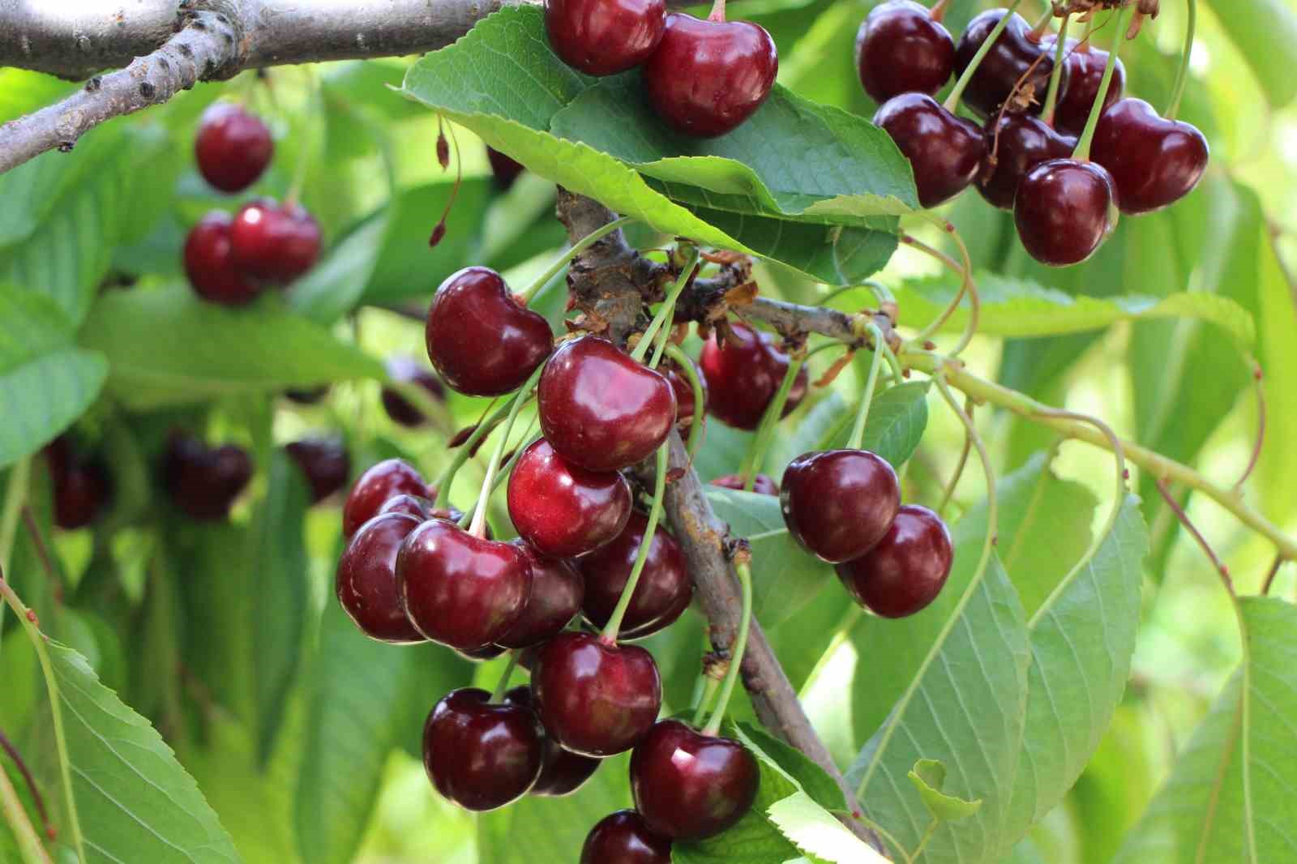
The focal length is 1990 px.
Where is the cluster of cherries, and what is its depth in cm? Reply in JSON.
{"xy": [254, 224], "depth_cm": 53.9}
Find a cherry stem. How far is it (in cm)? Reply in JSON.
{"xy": [644, 548], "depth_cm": 35.0}
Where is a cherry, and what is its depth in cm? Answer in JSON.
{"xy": [603, 405], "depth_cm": 32.8}
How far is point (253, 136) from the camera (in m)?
0.58
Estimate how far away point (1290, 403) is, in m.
0.58
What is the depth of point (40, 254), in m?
0.53
